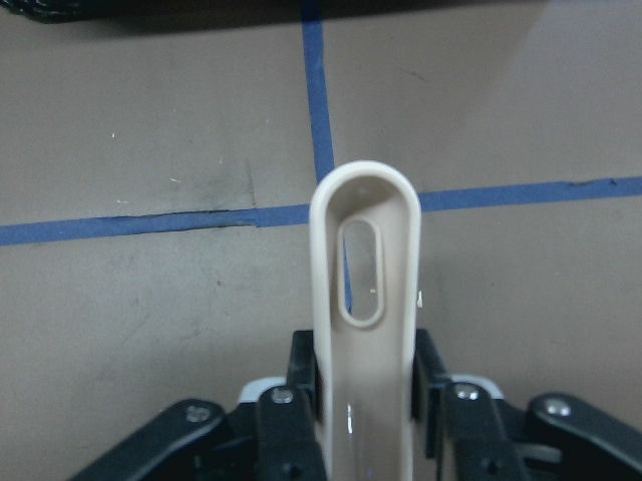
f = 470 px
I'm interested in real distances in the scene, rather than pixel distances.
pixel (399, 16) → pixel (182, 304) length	0.189 meters
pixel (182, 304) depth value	0.227 meters
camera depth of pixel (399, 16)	0.253 meters
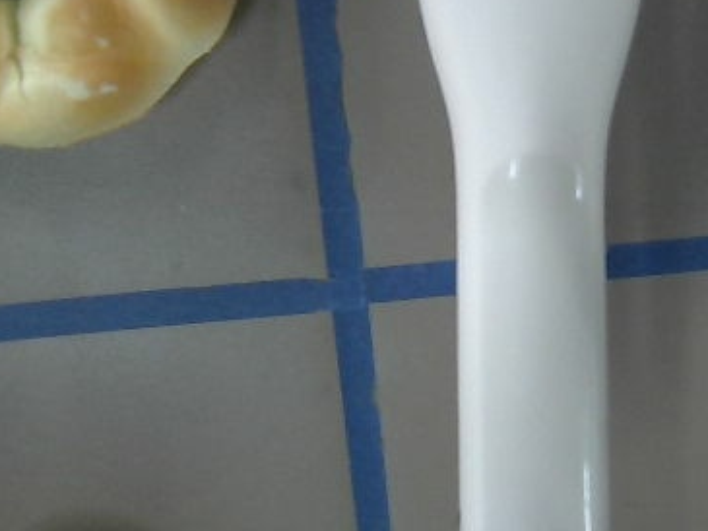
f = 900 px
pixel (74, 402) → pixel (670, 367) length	0.164 meters
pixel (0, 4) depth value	0.210 meters
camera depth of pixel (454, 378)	0.249 meters
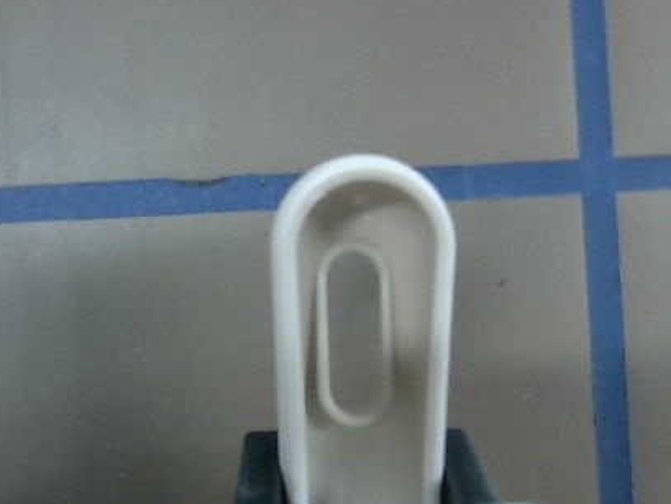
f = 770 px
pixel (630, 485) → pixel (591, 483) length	0.011 meters
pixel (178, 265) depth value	0.209 meters
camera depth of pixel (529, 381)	0.215 meters
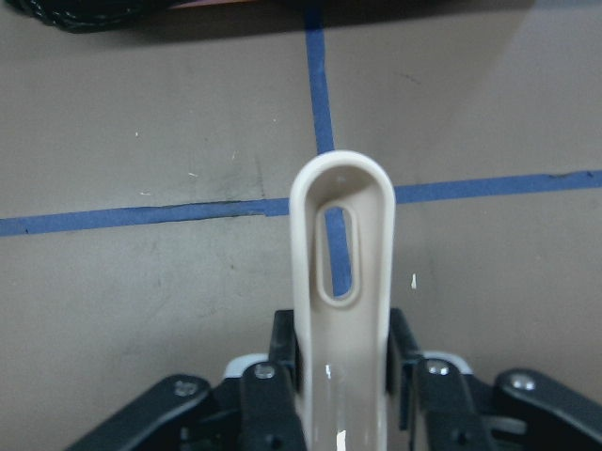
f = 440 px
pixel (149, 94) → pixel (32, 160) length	0.076 meters
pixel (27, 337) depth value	0.234 meters
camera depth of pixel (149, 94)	0.256 meters
